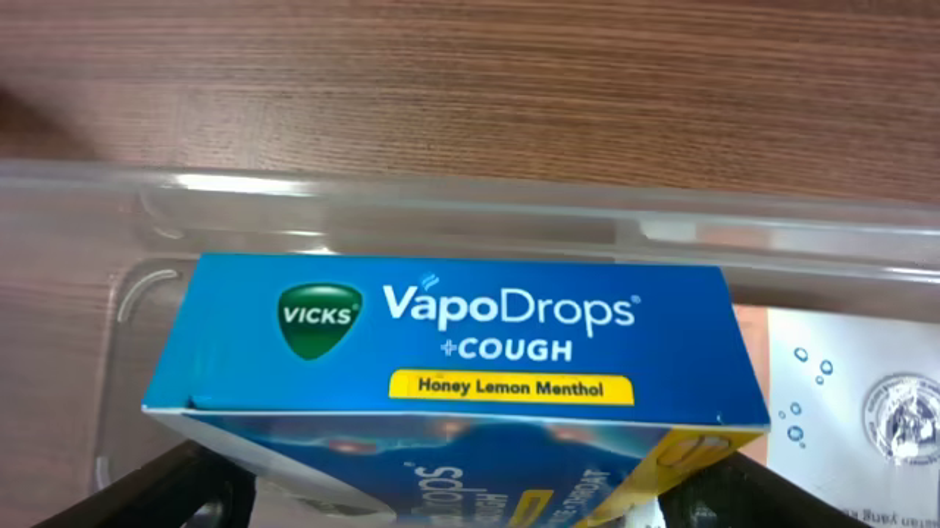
Q: Give the straight-line distance between the blue box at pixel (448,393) and the tool tip.
A: Right now, the blue box is 39mm from the gripper tips.
Q: How much do the fingers need to go left or right to get in line with the container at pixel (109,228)?
A: The left/right gap between the gripper fingers and the container measures 154mm to the left.
Q: What forward distance along the tool axis separates the fingertips from the container?
A: The axial distance from the jaws to the container is 118mm.
